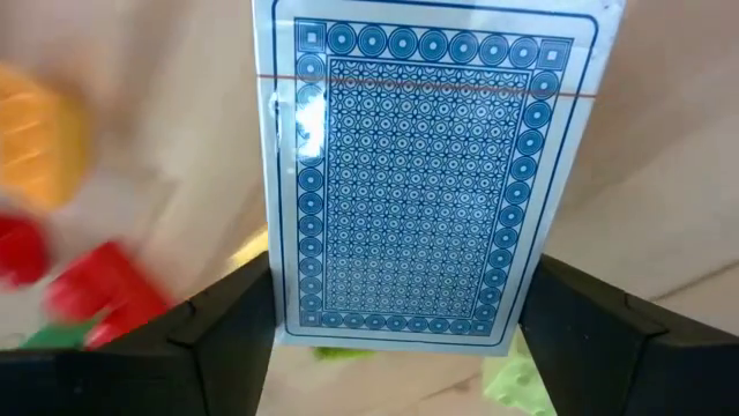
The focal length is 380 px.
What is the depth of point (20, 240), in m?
0.214
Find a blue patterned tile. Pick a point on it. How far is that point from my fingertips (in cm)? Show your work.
Where the fingertips would meet: pixel (405, 272), depth ≈ 10.9 cm
Blue patterned tile: pixel (416, 173), depth ≈ 7.8 cm
Forward = object depth - fingertip depth = 7.8 - 10.9 = -3.1 cm
Right of the fingertips ≈ -0.1 cm
Down from the fingertips ≈ -2.6 cm
Total distance = √(forward² + right² + down²) = √((-3.1)² + (-0.1)² + (-2.6)²) = 4.0 cm
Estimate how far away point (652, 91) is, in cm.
11.4
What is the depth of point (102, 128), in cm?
18.0
